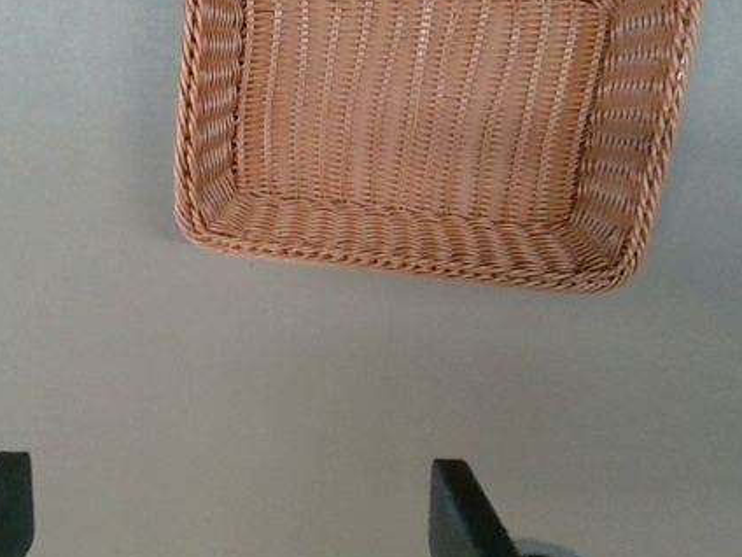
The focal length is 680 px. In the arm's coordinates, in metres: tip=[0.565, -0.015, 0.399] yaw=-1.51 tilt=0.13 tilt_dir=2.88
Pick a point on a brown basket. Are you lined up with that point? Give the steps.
Brown basket: at (422, 91)
Going straight down, the gripper lands at: (280, 219)
Error right in the picture ≈ 0.112 m
Error up in the picture ≈ 0.094 m
Picture right, in the arm's axes = (cos(yaw), sin(yaw)) = (cos(-1.51), sin(-1.51)) = (0.061, -0.998)
Picture up, in the arm's axes = (-sin(yaw), cos(yaw)) = (0.998, 0.061)
Move = error right · picture right + error up · picture up = 0.112 · (0.061, -0.998) + 0.094 · (0.998, 0.061) = (0.101, -0.106) m
New position = tip + move = (0.565, -0.015) + (0.101, -0.106) = (0.666, -0.121) m
Distance to move = √(0.101² + (-0.106)²) = 0.146 m
Lined up (within 0.02 m)? 0.146 ≥ 0.02, so no
